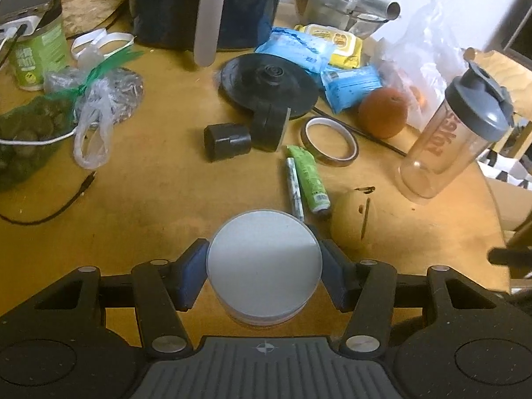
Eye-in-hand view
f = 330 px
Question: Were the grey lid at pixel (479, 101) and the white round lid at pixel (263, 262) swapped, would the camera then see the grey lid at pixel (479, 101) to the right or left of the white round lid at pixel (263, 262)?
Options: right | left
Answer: left

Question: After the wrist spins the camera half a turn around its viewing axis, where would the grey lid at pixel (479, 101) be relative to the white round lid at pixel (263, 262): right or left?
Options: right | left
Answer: left

